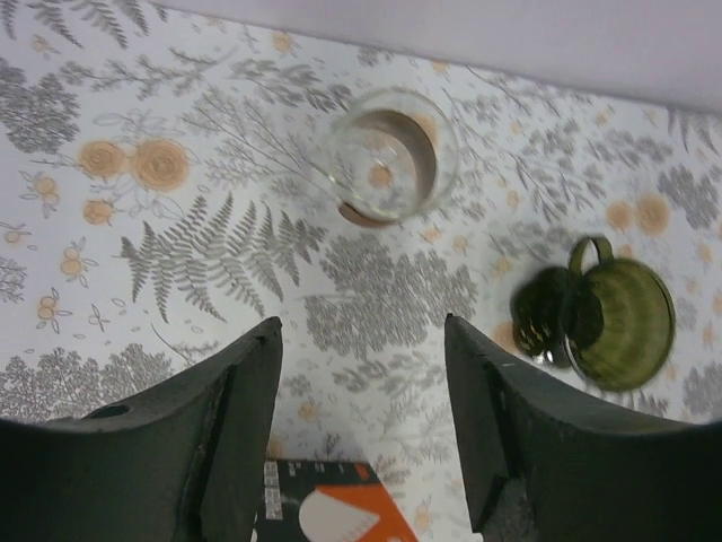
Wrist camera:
Prompt: What distance separates the box at [328, 501] from the camera? Round it. Don't use digits.
Response: Thirty centimetres

Prompt: What distance separates the dripper at [604, 317] from the camera? Round it. Don't use digits.
Response: Thirty-nine centimetres

Prompt: What distance separates pixel [487, 521] from the camera? Round it. Don't use digits.
Response: Ten centimetres

Prompt: What distance separates pixel [144, 509] from the camera? Round it. Don't use digits.
Response: Six centimetres

Prompt: What distance separates pixel [293, 258] from the camera? Round it. Don't use digits.
Response: Thirty-six centimetres

Prompt: What distance separates pixel [635, 241] from the camera? Round it. Don't use digits.
Response: Forty-four centimetres

Prompt: What's nearer the camera in this picture, pixel [578, 96] or pixel [329, 443]?
Response: Pixel [329, 443]

